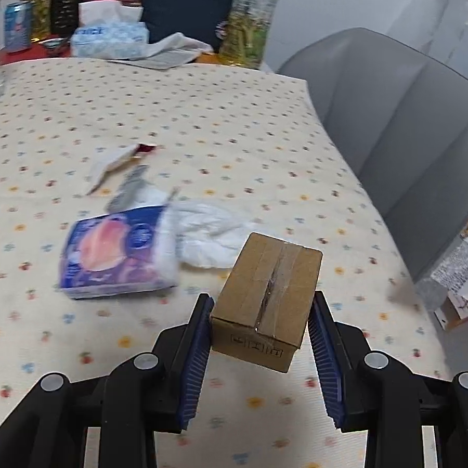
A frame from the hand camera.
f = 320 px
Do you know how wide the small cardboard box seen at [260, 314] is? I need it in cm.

3.2 centimeters.

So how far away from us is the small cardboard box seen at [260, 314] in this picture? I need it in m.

0.105 meters.

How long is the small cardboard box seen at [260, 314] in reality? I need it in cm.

4.9 centimeters.

